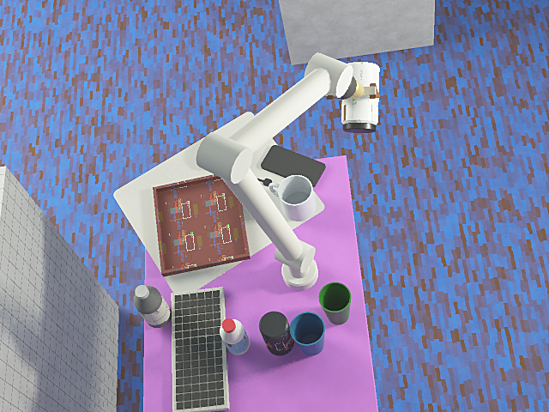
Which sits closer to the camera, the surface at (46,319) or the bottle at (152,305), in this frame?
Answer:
the bottle at (152,305)
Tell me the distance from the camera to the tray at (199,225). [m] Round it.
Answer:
approximately 2.2 m
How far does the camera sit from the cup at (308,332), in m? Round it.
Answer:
approximately 2.0 m
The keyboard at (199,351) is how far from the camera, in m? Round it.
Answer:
approximately 2.0 m
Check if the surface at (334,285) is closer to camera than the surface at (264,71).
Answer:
yes
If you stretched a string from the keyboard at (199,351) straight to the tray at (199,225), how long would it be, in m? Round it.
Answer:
approximately 0.3 m
